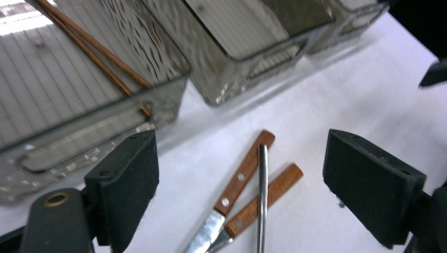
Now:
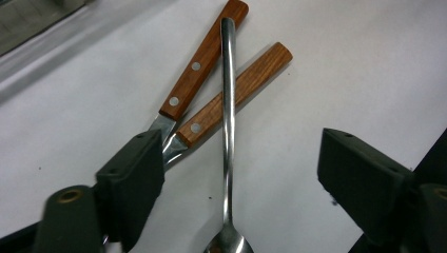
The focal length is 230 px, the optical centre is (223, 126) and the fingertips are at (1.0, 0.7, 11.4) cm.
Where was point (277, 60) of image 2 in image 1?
[294, 176]
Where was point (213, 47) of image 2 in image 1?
[252, 165]
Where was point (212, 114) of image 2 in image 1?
[250, 214]
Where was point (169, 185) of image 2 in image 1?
out of view
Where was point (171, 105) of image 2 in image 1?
[223, 204]
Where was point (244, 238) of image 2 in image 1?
out of view
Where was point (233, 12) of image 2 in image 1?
[266, 139]
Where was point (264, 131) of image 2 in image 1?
[283, 229]
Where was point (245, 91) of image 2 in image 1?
[272, 198]
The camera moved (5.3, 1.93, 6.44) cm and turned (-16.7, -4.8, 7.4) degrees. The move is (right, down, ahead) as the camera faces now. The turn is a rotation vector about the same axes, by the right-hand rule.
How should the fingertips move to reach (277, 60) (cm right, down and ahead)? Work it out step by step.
Same point in image 1: (294, 176)
Lens distortion: small
Corrected for the turn = (294, 176) rotated by (16.7, 4.8, -7.4) degrees = (316, 98)
Shift in x = 316 - 277 = 39 px
Pixels from centre = 316 - 223 = 93 px
Depth = (focal length · move right - pixels from centre · move ahead) / shift = (230 · 5.3 - 93 · 6.44) / 39 = (1219 - 598.92) / 39 = 620.08 / 39 = 15.9 cm
Right of the camera = (x - centre x) · depth / focal length = (277 - 223) · 15.9 / 230 = 3.7 cm
Down from the camera = (y - centre y) · depth / focal length = (60 - 126) · 15.9 / 230 = -4.6 cm
Offset = (right, down, depth) - fingertips = (3.7, -4.6, 15.9) - (1.0, 0.7, 11.4) = (2.7, -5.3, 4.5) cm
Is that point where the fingertips would close? no
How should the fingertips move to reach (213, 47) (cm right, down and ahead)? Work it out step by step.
Same point in image 1: (252, 165)
Lens distortion: small
Corrected for the turn = (252, 165) rotated by (16.7, 4.8, -7.4) degrees = (272, 92)
Shift in x = 272 - 213 = 59 px
Pixels from centre = 272 - 223 = 49 px
Depth = (focal length · move right - pixels from centre · move ahead) / shift = (230 · 5.3 - 49 · 6.44) / 59 = (1219 - 315.56) / 59 = 903.44 / 59 = 15.3 cm
Right of the camera = (x - centre x) · depth / focal length = (213 - 223) · 15.3 / 230 = -0.7 cm
Down from the camera = (y - centre y) · depth / focal length = (47 - 126) · 15.3 / 230 = -5.3 cm
Offset = (right, down, depth) - fingertips = (-0.7, -5.3, 15.3) - (1.0, 0.7, 11.4) = (-1.7, -6.0, 3.9) cm
Is that point where the fingertips would close? no
